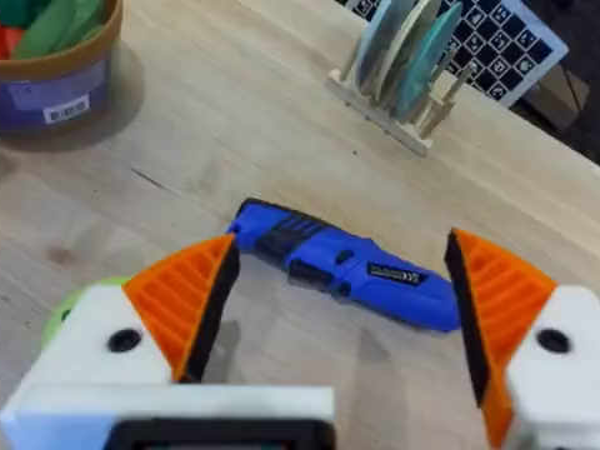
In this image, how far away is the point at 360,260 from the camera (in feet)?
1.15

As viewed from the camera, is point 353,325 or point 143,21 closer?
point 353,325

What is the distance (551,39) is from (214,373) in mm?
1304

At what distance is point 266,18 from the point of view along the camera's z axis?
1.602ft

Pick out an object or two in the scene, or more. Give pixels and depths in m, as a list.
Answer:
- blue screwdriver (340, 265): 0.348 m
- bucket (28, 95): 0.303 m

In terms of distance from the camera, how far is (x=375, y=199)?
0.43 metres

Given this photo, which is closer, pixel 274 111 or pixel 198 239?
pixel 198 239

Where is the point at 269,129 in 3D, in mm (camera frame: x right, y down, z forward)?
(-28, -90, 429)

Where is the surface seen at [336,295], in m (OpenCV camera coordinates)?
(0.031, 0.058, 0.376)

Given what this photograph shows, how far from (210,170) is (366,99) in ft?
0.58

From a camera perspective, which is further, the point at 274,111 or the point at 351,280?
the point at 274,111

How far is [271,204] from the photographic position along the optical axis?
1.185 feet

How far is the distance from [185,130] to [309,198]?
0.402 feet

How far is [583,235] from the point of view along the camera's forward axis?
486mm

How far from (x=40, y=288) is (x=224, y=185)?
0.15m

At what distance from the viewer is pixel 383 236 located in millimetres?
415

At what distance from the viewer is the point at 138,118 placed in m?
0.40

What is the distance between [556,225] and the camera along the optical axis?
482mm
